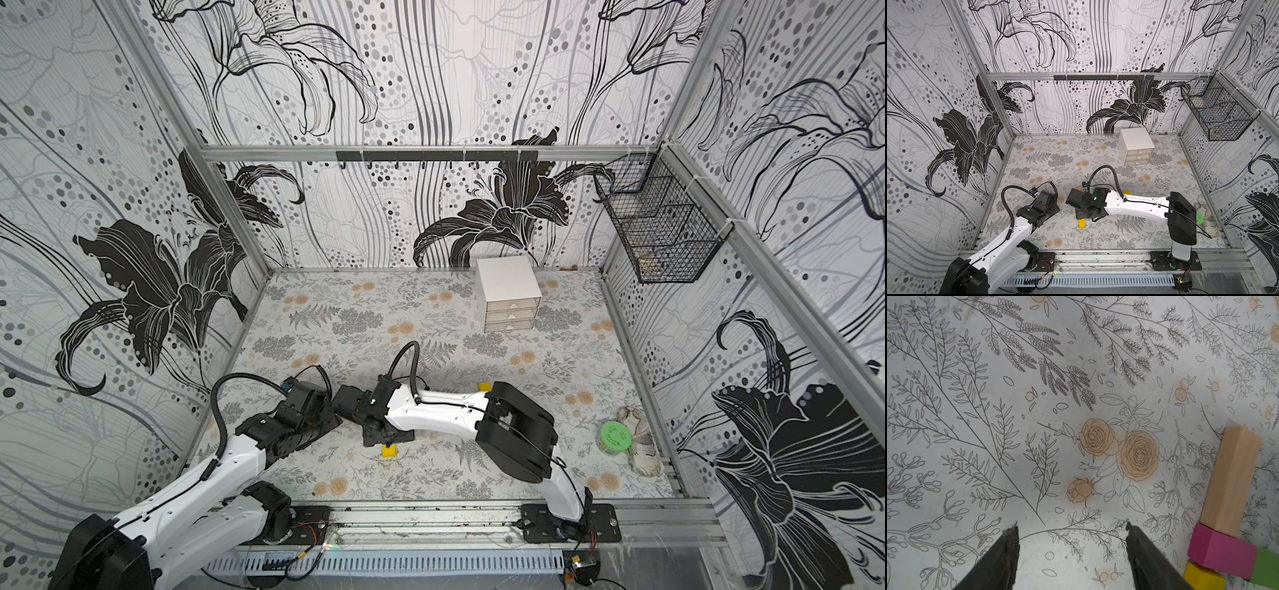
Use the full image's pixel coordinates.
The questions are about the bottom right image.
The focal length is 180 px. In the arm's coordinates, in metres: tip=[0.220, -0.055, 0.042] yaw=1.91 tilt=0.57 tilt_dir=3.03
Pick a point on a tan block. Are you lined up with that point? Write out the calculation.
Tan block: pixel (1233, 479)
Spot straight below the gripper: (1056, 510)
Gap right in the picture ≈ 0.152 m
Gap up in the picture ≈ 0.015 m
Picture right, in the arm's axes = (cos(yaw), sin(yaw)) = (cos(1.91), sin(1.91)) = (-0.333, 0.943)
Picture up, in the arm's axes = (-sin(yaw), cos(yaw)) = (-0.943, -0.333)
Move = gap right · picture right + gap up · picture up = 0.152 · (-0.333, 0.943) + 0.015 · (-0.943, -0.333) = (-0.065, 0.138) m
Goal = tip + move = (0.220, -0.055) + (-0.065, 0.138) = (0.155, 0.083) m
Distance to move = √((-0.065)² + 0.138²) = 0.153 m
Lined up (within 0.02 m)? 0.153 ≥ 0.02, so no
